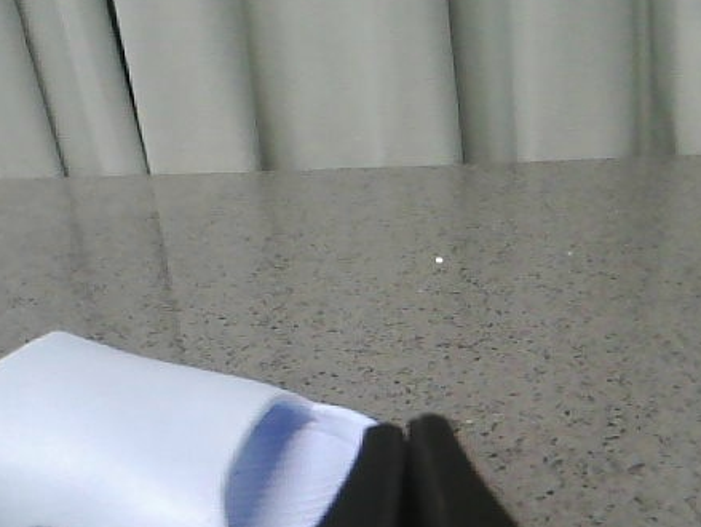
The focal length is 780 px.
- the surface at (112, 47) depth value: 64.3cm
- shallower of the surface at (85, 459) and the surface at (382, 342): the surface at (85, 459)
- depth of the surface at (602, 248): 43.5cm
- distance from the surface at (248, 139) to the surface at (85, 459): 47.0cm
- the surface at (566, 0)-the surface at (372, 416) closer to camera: the surface at (372, 416)
